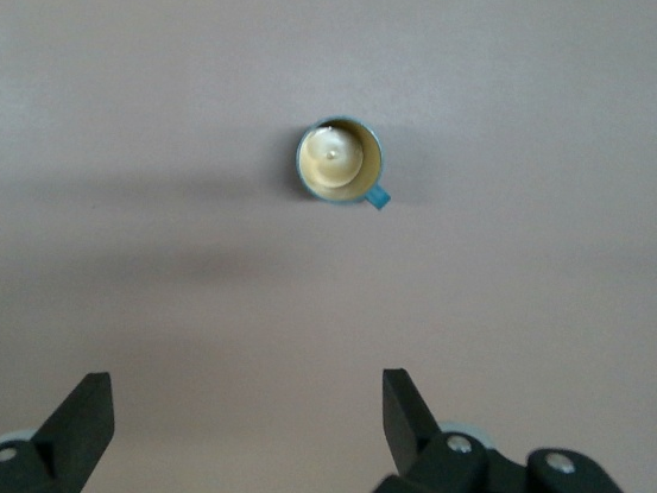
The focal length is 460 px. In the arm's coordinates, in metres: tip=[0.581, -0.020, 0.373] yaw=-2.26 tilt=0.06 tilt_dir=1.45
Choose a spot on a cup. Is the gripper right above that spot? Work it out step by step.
Cup: pixel (339, 160)
Where the gripper would land: (283, 212)
Error right in the picture ≈ 0.065 m
Error up in the picture ≈ 0.060 m
Picture right, in the arm's axes = (cos(yaw), sin(yaw)) = (cos(-2.26), sin(-2.26)) = (-0.636, -0.772)
Picture up, in the arm's axes = (-sin(yaw), cos(yaw)) = (0.772, -0.636)
Move = error right × picture right + error up × picture up = 0.065 × (-0.636, -0.772) + 0.060 × (0.772, -0.636) = (0.005, -0.088) m
Goal = tip + move = (0.581, -0.020) + (0.005, -0.088) = (0.586, -0.108) m
Length of the move = √(0.005² + (-0.088)²) = 0.088 m
Lined up (within 0.02 m)? 0.088 ≥ 0.02, so no
